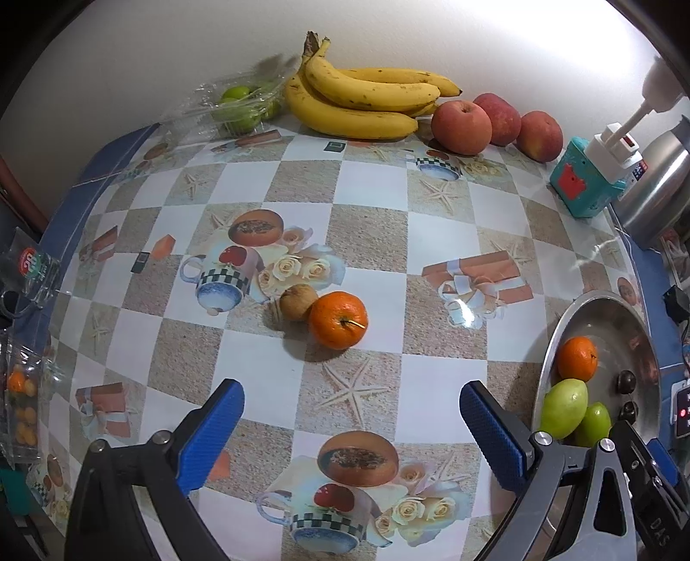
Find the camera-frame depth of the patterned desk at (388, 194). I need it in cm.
22.9
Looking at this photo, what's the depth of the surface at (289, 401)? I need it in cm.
16.8
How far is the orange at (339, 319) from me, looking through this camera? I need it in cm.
15.9
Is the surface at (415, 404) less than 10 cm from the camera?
no
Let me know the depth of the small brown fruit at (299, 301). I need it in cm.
17.2
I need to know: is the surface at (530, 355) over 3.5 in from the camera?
yes
